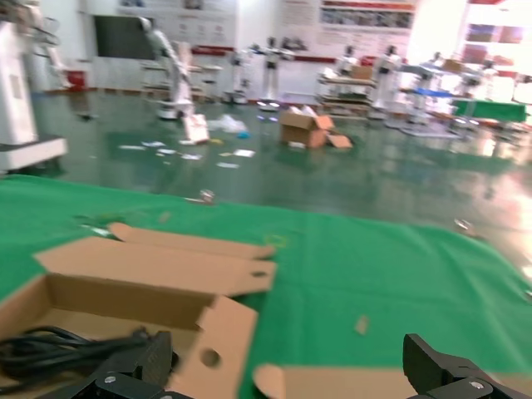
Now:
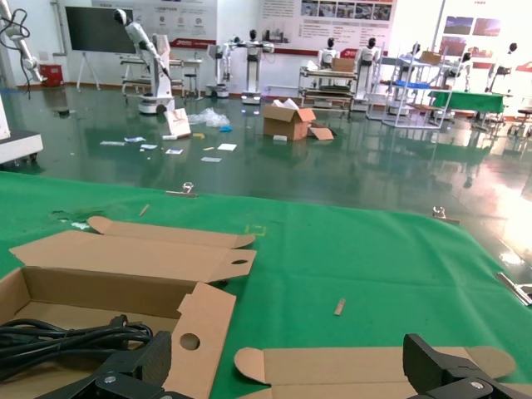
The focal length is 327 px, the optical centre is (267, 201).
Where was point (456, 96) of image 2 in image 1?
[478, 104]
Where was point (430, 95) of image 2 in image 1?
[450, 103]
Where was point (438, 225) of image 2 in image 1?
[463, 241]
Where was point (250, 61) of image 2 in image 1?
[268, 68]
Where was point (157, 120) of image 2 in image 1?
[176, 126]
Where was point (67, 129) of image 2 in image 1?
[89, 133]
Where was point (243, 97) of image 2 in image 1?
[260, 104]
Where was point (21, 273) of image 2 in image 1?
[44, 280]
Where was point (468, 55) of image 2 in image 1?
[490, 63]
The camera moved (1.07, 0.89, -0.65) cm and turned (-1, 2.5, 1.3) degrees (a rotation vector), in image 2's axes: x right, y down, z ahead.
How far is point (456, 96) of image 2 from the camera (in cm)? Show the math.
Same point in image 1: (478, 104)
Lens distortion: small
Corrected for the turn = (478, 104) rotated by (1, -2.5, -1.3) degrees = (457, 96)
Disparity in x = 457 - 456 = 1 px, too small to triangulate
Depth ~ 491.1 cm
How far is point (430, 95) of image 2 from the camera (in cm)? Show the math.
Same point in image 1: (450, 103)
Lens distortion: small
Corrected for the turn = (450, 103) rotated by (1, -2.5, -1.3) degrees = (430, 95)
Disparity in x = 430 - 430 = 0 px, too small to triangulate
Depth ~ 510.3 cm
